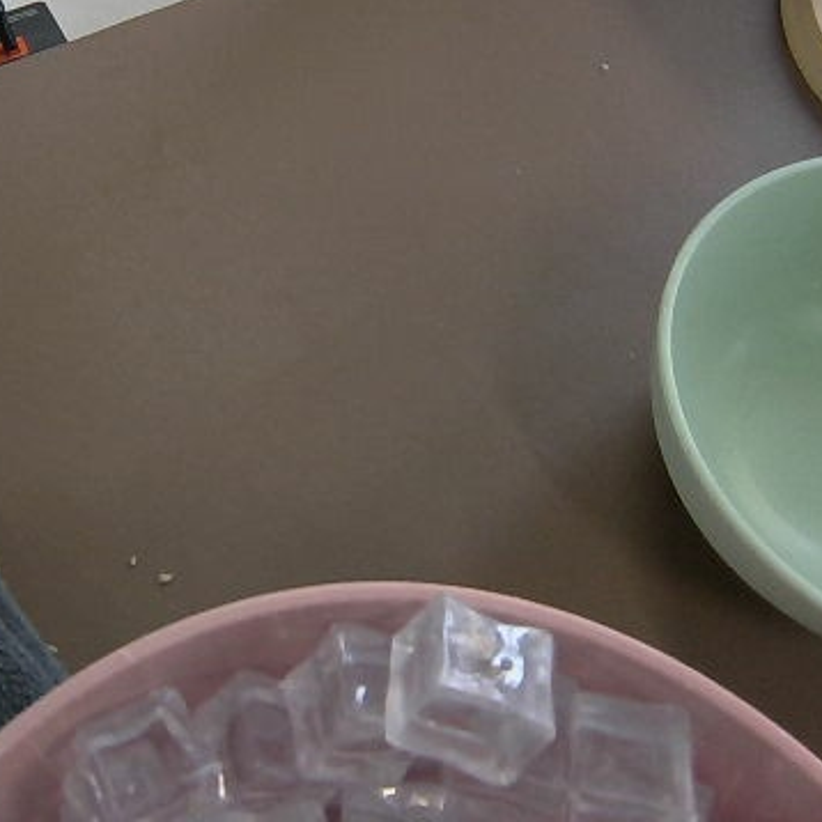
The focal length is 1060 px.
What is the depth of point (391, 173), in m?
0.351
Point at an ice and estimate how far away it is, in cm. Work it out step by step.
Position in the image: (471, 706)
Opposite edges: (390, 663), (555, 720)
Size in the image = sqrt((555 - 390)^2 + (720 - 663)^2) = 175 px
Physical size: about 3.0 cm
Distance = focal length * physical size / size in the image = 1060 * 3.0 / 175 = 18.2 cm
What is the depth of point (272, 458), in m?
0.303
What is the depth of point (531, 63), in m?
0.373
